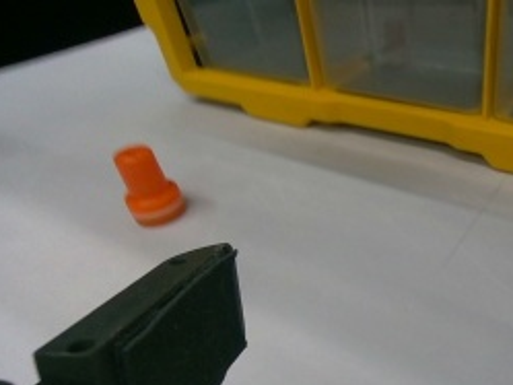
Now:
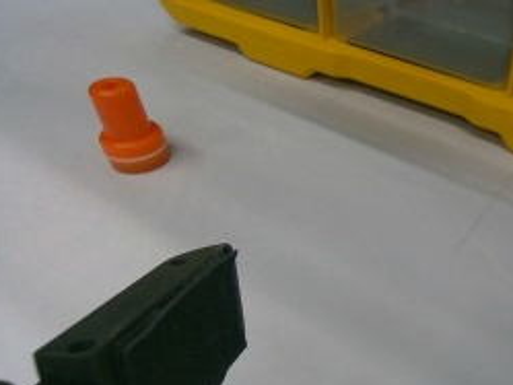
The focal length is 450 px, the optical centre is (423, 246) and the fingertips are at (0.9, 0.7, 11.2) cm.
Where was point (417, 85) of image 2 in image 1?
[402, 120]
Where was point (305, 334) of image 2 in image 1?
[310, 350]
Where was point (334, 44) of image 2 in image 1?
[326, 93]
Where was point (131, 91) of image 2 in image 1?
[149, 156]
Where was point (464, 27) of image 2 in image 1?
[443, 64]
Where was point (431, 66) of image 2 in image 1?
[413, 102]
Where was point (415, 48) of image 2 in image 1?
[397, 87]
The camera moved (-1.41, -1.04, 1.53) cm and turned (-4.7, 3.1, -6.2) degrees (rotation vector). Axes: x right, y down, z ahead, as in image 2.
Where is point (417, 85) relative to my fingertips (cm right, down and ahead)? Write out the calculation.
Match in image 1: (402, 120)
Lens distortion: small
Corrected for the turn = (402, 120) rotated by (4.7, -3.1, 6.2) degrees = (393, 76)
Parallax in x = 393 - 417 = -24 px
Pixels from centre = 393 - 423 = -30 px
Depth = (focal length * move right - pixels from centre * move ahead) / parallax = (450 * (-1.41) - (-30) * 1.53) / (-24) = (-634.5 - (-45.9)) / (-24) = -588.6 / (-24) = 24.5 cm
Right of the camera = (x - centre x) * depth / focal length = (417 - 423) * 24.5 / 450 = -0.3 cm
Down from the camera = (y - centre y) * depth / focal length = (85 - 246) * 24.5 / 450 = -8.8 cm
From the fingertips = (right, down, depth) - fingertips = (-0.3, -8.8, 24.5) - (0.9, 0.7, 11.2) = (-1.2, -9.5, 13.3) cm
If I closed now, would that point be between the fingertips? no
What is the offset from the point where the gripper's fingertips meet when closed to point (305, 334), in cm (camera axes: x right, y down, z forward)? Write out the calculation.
Match in image 1: (310, 350)
Lens distortion: small
Corrected for the turn = (310, 350) rotated by (4.7, -3.1, 6.2) degrees = (277, 299)
Parallax in y = 299 - 334 = -35 px
Pixels from centre = 299 - 246 = 53 px
Depth = (focal length * move down - pixels from centre * move ahead) / parallax = (450 * (-1.04) - 53 * 1.53) / (-35) = (-468 - 81.09) / (-35) = -549.09 / (-35) = 15.7 cm
Right of the camera = (x - centre x) * depth / focal length = (305 - 423) * 15.7 / 450 = -4.1 cm
Down from the camera = (y - centre y) * depth / focal length = (334 - 246) * 15.7 / 450 = 3.1 cm
From the fingertips = (right, down, depth) - fingertips = (-4.1, 3.1, 15.7) - (0.9, 0.7, 11.2) = (-5.0, 2.4, 4.5) cm
If I closed now, would that point be between the fingertips? no
